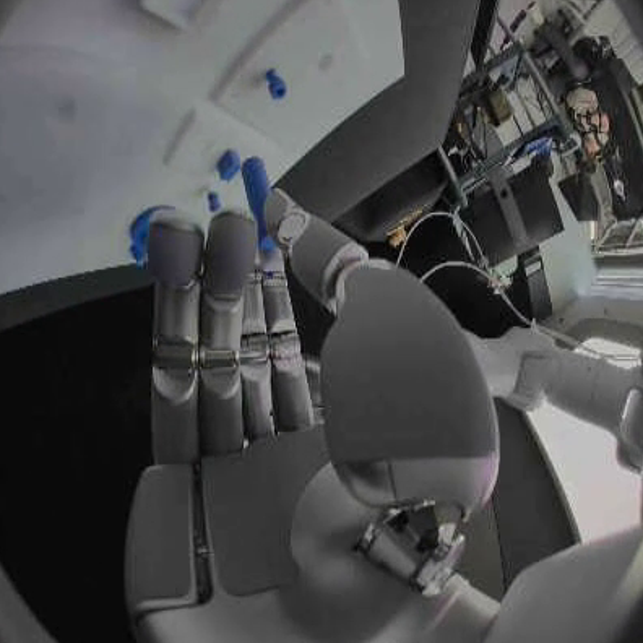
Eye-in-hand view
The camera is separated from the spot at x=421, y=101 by 25.2 cm.
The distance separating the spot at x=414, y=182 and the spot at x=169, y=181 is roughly 127.9 cm.
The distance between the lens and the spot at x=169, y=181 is 16.1 cm.
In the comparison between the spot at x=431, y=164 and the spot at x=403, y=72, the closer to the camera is the spot at x=403, y=72.
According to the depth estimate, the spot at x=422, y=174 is 105.3 cm from the camera.
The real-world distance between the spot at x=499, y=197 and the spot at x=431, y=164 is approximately 41.3 cm.
